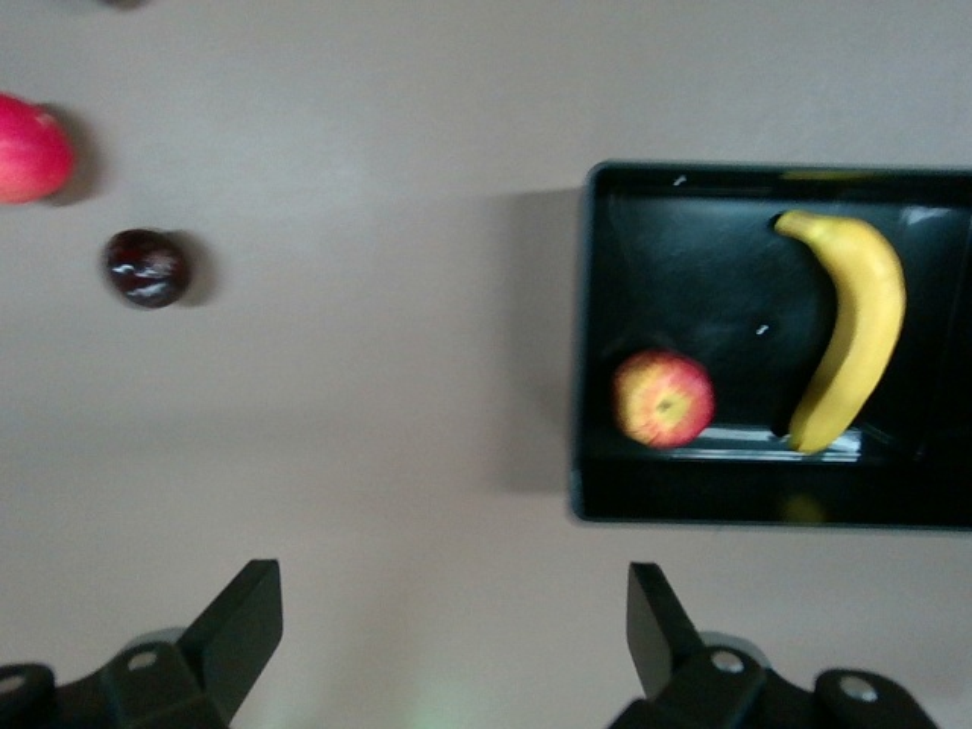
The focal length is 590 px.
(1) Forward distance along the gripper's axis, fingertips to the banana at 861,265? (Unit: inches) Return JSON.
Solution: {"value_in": 10.1}
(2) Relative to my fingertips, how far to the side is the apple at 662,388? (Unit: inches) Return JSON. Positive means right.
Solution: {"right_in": 5.2}
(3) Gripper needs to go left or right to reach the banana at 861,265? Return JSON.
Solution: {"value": "right"}
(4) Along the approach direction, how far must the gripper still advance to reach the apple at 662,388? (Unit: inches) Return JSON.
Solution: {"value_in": 10.3}
